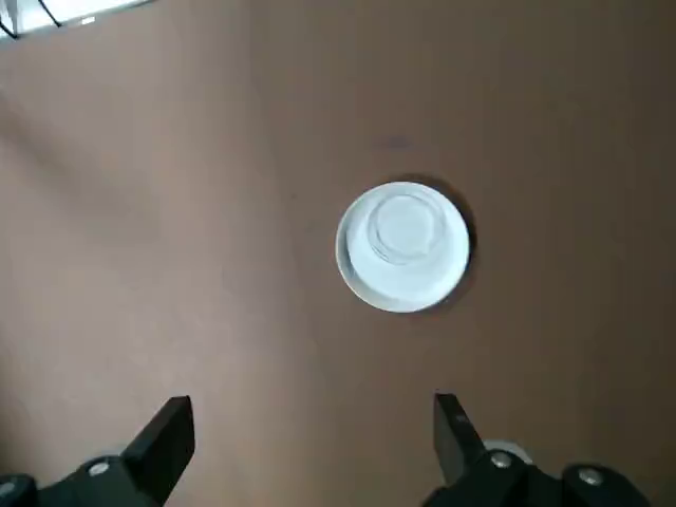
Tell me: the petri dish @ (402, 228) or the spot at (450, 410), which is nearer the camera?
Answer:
The closer one is the spot at (450, 410).
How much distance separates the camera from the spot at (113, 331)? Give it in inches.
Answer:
Around 25.5 in.
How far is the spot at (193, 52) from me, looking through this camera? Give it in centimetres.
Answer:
That's 56.9 cm.
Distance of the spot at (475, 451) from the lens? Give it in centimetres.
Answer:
10.4 cm from the camera.
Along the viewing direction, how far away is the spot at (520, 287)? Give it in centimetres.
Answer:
About 59.1 cm from the camera.
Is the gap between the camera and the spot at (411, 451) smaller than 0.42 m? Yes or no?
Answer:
no
